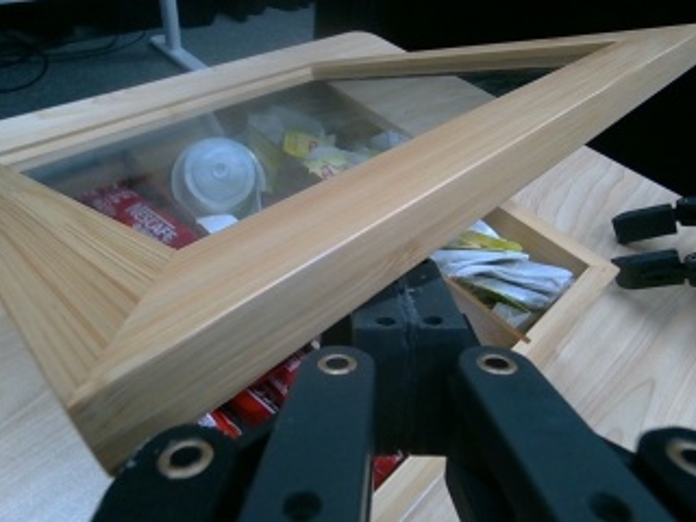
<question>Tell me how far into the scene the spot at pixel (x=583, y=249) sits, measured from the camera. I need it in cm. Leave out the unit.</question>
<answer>24.6</answer>
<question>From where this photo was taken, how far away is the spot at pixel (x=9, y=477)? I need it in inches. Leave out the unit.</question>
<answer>7.9</answer>
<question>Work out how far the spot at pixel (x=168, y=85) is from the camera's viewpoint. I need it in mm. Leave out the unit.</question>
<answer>440</answer>
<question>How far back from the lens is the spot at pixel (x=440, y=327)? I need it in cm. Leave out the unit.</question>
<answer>7.8</answer>
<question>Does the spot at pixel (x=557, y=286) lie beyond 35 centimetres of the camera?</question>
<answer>nope</answer>
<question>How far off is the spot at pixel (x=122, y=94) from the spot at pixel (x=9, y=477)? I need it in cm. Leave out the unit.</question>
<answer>33.1</answer>
